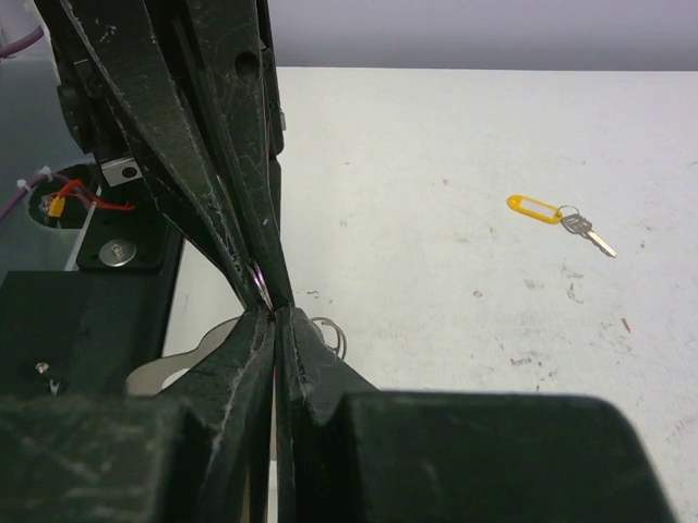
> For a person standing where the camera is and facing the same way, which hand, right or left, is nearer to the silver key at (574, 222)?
right
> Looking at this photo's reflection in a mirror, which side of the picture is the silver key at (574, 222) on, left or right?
left
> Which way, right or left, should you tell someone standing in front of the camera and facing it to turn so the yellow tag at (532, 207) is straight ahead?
left
